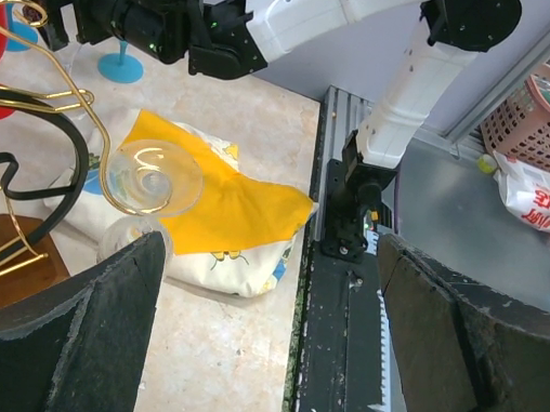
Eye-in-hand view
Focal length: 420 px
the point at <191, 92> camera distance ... 74.0 cm
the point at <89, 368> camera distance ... 9.0 cm
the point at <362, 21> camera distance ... 77.3 cm
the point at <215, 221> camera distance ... 57.4 cm
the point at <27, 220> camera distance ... 51.1 cm
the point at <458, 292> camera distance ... 9.3 cm
